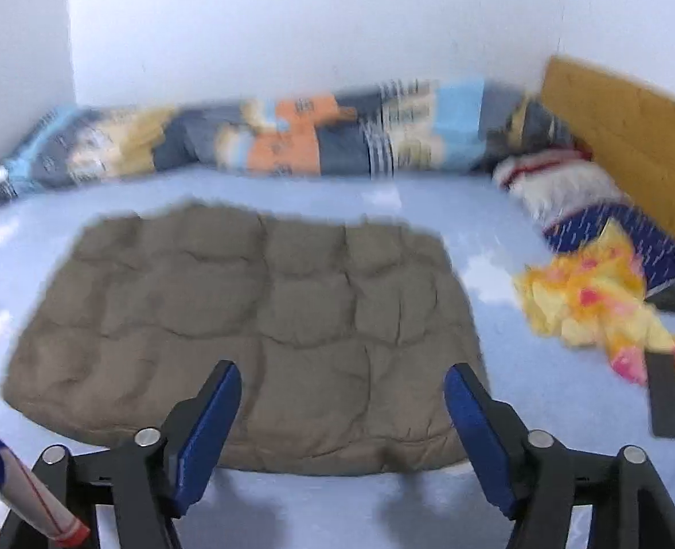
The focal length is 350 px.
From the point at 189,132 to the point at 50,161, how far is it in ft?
1.484

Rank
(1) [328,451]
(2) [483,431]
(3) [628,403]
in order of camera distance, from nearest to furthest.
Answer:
(2) [483,431], (1) [328,451], (3) [628,403]

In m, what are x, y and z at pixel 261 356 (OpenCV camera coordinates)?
(-0.067, 0.072, 0.301)

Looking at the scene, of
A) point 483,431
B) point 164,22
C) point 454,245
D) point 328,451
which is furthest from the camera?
point 164,22

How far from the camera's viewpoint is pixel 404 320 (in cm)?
34.9

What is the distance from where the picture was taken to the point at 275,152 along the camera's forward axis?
2.576 ft

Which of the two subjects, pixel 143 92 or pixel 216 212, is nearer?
pixel 216 212

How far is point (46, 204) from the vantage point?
0.704 meters

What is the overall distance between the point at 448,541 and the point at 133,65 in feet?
5.178

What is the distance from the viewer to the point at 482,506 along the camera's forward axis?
272mm

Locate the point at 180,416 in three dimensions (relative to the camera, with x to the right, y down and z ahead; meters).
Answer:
(-0.042, 0.038, 0.083)

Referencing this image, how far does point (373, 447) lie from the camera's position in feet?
0.893

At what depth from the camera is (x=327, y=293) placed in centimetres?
36.2

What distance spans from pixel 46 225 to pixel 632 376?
1188 mm

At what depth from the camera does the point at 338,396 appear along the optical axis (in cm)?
28.9

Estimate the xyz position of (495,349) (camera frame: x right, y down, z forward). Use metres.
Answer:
(0.209, 0.100, 0.428)

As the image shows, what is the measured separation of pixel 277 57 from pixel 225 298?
1.085 m

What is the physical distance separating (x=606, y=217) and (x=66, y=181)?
4.418 ft

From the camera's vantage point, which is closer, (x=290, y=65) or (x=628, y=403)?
(x=628, y=403)

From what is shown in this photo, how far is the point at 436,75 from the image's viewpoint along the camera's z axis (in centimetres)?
111.5

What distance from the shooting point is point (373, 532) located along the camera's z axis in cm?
26.0

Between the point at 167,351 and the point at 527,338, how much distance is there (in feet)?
1.472

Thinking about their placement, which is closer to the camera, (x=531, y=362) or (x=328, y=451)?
(x=328, y=451)
